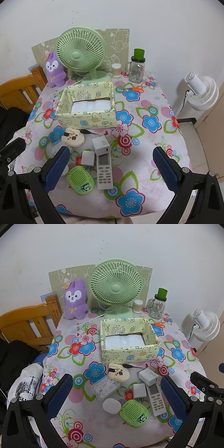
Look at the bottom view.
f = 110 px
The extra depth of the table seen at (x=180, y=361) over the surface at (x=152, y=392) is 0.10 metres.
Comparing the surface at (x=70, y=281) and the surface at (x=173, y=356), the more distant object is the surface at (x=70, y=281).
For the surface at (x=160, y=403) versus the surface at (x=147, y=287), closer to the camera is the surface at (x=160, y=403).
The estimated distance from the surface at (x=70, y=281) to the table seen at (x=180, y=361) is 0.68 metres.
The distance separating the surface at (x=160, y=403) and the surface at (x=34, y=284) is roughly 0.84 metres.
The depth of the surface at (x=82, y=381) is 0.33 metres.
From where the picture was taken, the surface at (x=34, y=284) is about 0.46 metres away.
